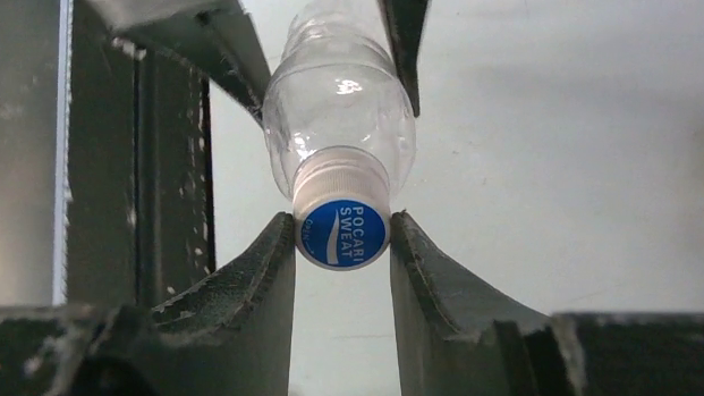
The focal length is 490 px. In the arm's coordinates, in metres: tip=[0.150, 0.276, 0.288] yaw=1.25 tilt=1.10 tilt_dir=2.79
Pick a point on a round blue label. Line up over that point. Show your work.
Round blue label: pixel (342, 228)
Where the gripper would land: (343, 220)
Gap right in the image ≈ 0.000 m
Gap up in the image ≈ -0.003 m
Image right, in the arm's axes = (cos(yaw), sin(yaw)) = (cos(1.25), sin(1.25)) = (0.315, 0.949)
Image up, in the arm's axes = (-sin(yaw), cos(yaw)) = (-0.949, 0.315)
Move = gap right * image right + gap up * image up = 0.000 * (0.315, 0.949) + (-0.003) * (-0.949, 0.315) = (0.003, -0.001) m
Target = tip + move = (0.150, 0.276) + (0.003, -0.001) = (0.153, 0.275) m
Length of the move = sqrt(0.003^2 + (-0.001)^2) = 0.003 m
Lined up to begin with (within 0.02 m)? 0.003 < 0.02, so yes
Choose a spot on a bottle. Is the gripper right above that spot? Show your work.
Bottle: pixel (336, 110)
Where the gripper would land: (343, 220)
Gap right in the image ≈ -0.001 m
Gap up in the image ≈ 0.042 m
Image right, in the arm's axes = (cos(yaw), sin(yaw)) = (cos(1.25), sin(1.25)) = (0.315, 0.949)
Image up, in the arm's axes = (-sin(yaw), cos(yaw)) = (-0.949, 0.315)
Move = gap right * image right + gap up * image up = -0.001 * (0.315, 0.949) + 0.042 * (-0.949, 0.315) = (-0.040, 0.012) m
Target = tip + move = (0.150, 0.276) + (-0.040, 0.012) = (0.110, 0.288) m
Length of the move = sqrt((-0.040)^2 + 0.012^2) = 0.042 m
Lined up (within 0.02 m)? 0.042 >= 0.02, so no
